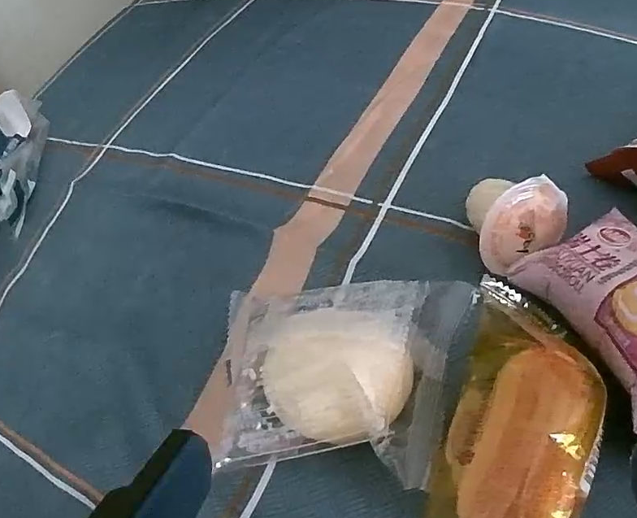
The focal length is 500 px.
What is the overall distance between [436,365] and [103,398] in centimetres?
16.7

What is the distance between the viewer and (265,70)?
0.359 metres

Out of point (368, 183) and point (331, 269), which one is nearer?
point (331, 269)

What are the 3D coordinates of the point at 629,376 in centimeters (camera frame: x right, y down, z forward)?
(10.1, 3.8, 13.8)

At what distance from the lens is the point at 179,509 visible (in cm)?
8.7

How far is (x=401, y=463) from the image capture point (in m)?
0.159

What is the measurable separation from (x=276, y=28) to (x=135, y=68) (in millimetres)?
139

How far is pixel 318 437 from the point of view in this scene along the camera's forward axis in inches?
6.64

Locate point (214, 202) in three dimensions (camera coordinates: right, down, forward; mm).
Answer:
(-61, -33, 287)

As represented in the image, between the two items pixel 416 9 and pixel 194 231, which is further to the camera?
pixel 416 9

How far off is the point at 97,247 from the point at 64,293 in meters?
0.035

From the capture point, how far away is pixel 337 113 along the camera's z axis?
308 mm

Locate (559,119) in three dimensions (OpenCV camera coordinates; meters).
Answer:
(0.140, -0.087, 0.264)

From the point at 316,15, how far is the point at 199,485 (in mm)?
395

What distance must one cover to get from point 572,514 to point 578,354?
5.4 cm

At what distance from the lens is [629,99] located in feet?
0.862

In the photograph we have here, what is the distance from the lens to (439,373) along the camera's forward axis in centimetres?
17.6

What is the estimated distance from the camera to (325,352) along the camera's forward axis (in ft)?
0.563

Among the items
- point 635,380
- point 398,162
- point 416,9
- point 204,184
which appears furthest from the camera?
point 416,9

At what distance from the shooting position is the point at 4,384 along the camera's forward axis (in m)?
0.253

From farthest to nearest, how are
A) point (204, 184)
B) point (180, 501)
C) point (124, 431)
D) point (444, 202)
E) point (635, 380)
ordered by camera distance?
point (204, 184)
point (444, 202)
point (124, 431)
point (635, 380)
point (180, 501)

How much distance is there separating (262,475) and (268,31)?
351 mm
